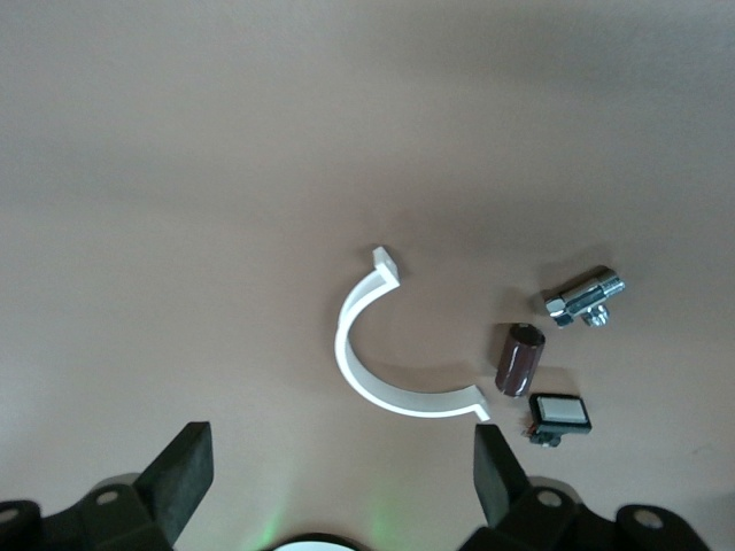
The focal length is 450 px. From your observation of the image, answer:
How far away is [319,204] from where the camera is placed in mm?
329

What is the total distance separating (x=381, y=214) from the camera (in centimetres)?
33.1

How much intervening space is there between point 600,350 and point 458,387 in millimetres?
130

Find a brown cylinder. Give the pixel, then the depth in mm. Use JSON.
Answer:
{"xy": [517, 357], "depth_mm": 368}

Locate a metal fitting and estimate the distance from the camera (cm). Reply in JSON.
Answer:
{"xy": [582, 297], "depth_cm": 34.6}

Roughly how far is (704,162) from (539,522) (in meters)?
0.309

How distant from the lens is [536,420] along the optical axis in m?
0.412

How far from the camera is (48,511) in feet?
1.899

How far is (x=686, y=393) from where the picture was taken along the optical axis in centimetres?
41.8

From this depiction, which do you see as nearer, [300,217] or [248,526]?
[300,217]

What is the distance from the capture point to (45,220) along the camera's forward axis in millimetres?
345

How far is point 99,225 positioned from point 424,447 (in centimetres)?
37.3

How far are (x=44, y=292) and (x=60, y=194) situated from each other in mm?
103

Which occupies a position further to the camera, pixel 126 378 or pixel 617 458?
pixel 617 458

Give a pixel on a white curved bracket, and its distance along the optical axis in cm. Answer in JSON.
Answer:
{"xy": [369, 383], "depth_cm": 40.9}

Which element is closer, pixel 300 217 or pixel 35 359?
pixel 300 217

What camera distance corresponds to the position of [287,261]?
35.7 centimetres

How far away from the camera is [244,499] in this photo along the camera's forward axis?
0.546 metres

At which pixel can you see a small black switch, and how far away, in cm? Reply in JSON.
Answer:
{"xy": [558, 413], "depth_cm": 41.0}

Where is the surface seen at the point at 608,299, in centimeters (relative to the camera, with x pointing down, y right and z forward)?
(1.5, 19.5, 36.4)

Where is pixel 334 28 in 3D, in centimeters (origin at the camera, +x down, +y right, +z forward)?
(-15.2, -2.2, 26.6)
